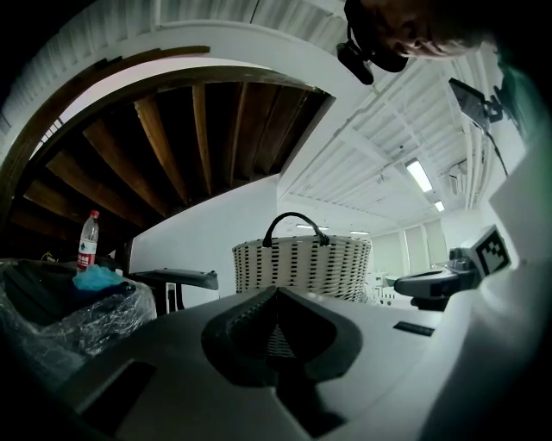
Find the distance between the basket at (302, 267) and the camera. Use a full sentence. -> The basket at (302, 267) is at a depth of 0.254 m.
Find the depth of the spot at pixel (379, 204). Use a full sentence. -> The spot at pixel (379, 204) is at a depth of 2.847 m.
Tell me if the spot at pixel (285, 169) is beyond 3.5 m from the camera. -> nope
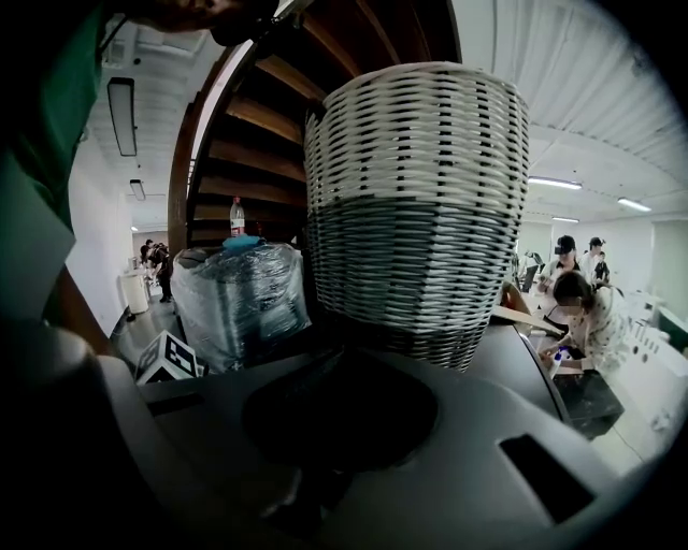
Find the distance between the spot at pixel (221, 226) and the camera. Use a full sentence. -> The spot at pixel (221, 226) is at a depth of 1.318 m.
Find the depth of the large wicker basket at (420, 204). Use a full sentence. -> The large wicker basket at (420, 204) is at a depth of 0.135 m.
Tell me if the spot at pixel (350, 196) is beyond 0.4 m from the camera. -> nope
